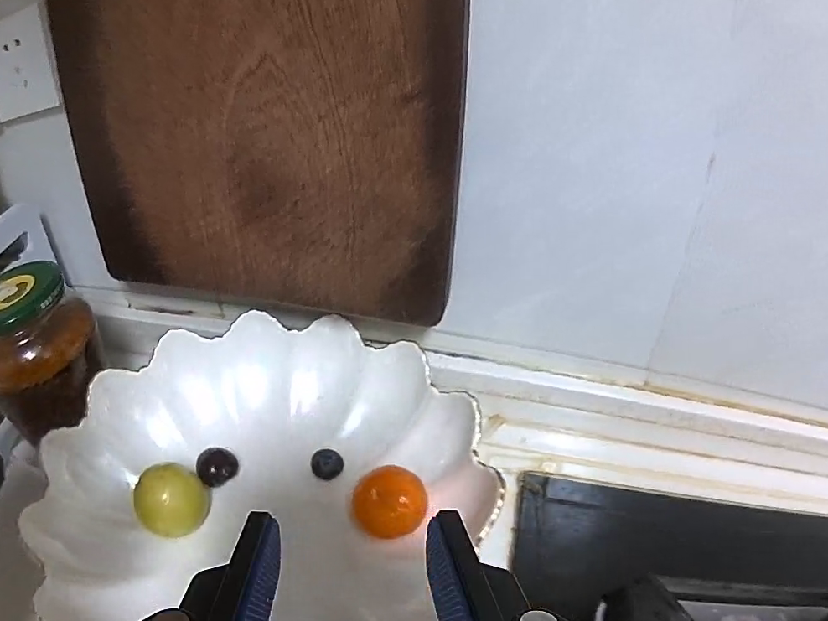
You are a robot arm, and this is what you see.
Which way the yellow-green fruit located at <170, 499> moves to reach the orange fruit located at <389, 504>, left or right in the image: right.
The way the orange fruit located at <389, 504> must go, vertically in the frame, to land at the white scalloped bowl located at <272, 394> is up.
In this photo, the way the blueberry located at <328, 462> must go, left or right, to reach the yellow-green fruit located at <170, 499> is left.
The move from the white scalloped bowl located at <272, 394> to the yellow-green fruit located at <170, 499> in camera left/right, up/down and forward/back is 5.0 cm left, 6.2 cm down and 8.8 cm back.
